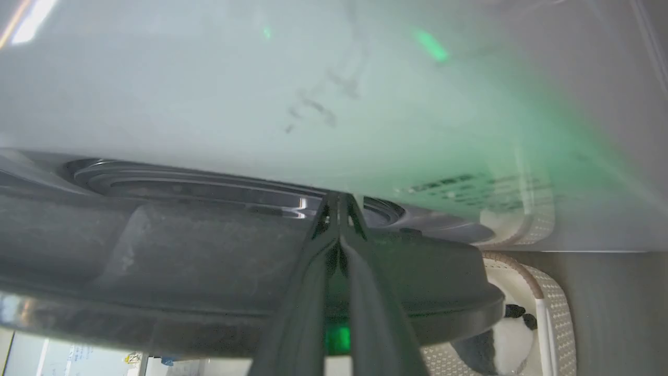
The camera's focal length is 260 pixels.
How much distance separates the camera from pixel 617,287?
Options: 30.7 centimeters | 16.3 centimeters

30.7 centimeters

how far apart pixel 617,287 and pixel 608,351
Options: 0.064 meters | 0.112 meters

0.112 meters

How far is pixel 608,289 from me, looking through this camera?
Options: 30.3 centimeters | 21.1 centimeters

30.3 centimeters

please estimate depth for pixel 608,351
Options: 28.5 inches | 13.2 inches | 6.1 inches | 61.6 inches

13.2 inches

